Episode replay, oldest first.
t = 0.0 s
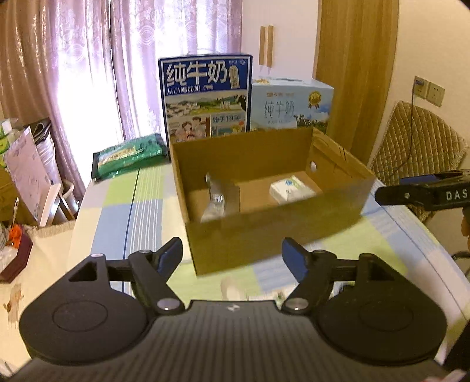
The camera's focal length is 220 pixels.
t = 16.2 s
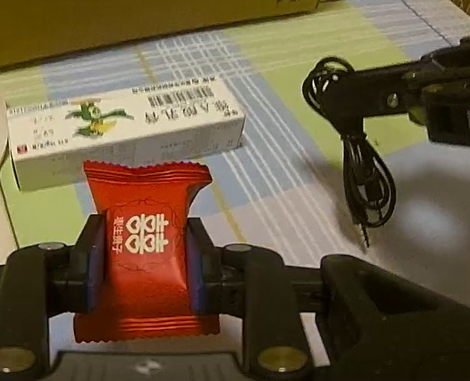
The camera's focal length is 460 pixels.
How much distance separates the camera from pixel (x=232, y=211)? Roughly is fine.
24 centimetres.
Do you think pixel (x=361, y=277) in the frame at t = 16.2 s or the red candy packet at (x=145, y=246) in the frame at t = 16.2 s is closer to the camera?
Pixel (x=361, y=277) in the frame at t = 16.2 s.
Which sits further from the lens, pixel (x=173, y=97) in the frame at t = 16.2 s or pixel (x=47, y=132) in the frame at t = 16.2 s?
Pixel (x=173, y=97) in the frame at t = 16.2 s.
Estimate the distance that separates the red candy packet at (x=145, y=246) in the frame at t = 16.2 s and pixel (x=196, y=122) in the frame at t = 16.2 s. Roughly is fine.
11 centimetres.
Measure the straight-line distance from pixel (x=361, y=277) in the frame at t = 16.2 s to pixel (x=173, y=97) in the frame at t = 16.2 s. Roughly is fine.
18 centimetres.
